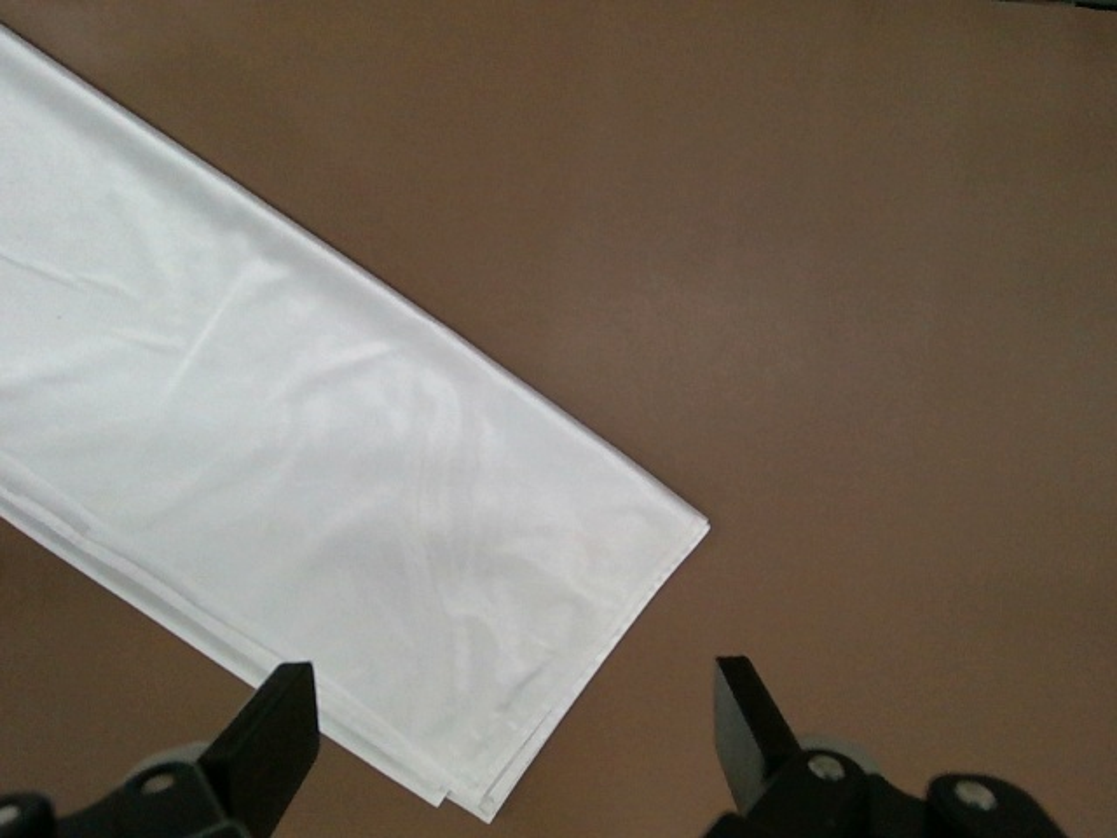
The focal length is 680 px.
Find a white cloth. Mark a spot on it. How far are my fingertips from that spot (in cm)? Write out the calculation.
Where the fingertips would meet: pixel (518, 667), depth ~ 16.4 cm
White cloth: pixel (269, 453), depth ~ 58.3 cm
Forward = object depth - fingertip depth = 58.3 - 16.4 = 41.9 cm
Right of the fingertips ~ -24.3 cm
Down from the fingertips ~ -3.3 cm
Straight-line distance = sqrt(forward**2 + right**2 + down**2) = sqrt(41.9**2 + (-24.3)**2 + (-3.3)**2) = 48.5 cm
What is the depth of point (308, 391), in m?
0.580
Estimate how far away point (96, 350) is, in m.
0.580
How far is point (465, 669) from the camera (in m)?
0.589
